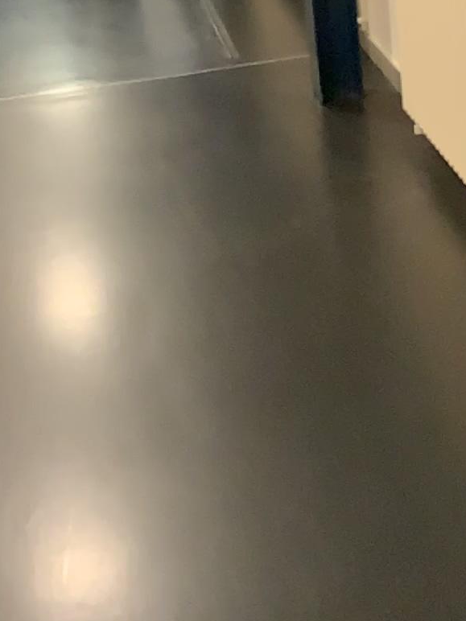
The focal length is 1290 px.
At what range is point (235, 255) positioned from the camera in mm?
3380

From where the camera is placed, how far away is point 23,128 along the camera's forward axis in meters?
4.48

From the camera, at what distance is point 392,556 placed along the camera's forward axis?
2.23m

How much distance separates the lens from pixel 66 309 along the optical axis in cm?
322

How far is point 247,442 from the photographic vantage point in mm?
2606

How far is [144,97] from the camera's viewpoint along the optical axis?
462 cm

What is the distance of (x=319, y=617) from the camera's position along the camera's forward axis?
6.98ft

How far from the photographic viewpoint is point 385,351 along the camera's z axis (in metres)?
2.85

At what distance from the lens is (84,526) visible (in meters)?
2.42
